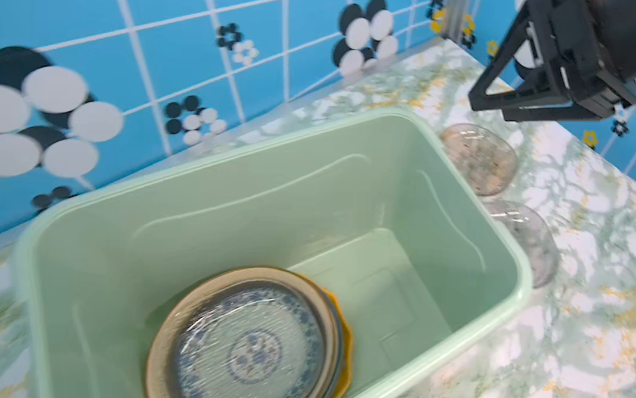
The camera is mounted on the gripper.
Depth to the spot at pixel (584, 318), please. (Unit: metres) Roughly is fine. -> 0.48 metres.
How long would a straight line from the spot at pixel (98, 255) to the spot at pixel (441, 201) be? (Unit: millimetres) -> 324 millimetres.
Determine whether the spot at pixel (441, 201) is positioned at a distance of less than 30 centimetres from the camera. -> No.
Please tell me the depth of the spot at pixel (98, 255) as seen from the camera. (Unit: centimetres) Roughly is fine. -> 40 centimetres.
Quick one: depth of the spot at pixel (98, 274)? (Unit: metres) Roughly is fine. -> 0.40 metres.
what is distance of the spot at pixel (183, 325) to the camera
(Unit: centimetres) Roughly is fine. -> 46 centimetres.
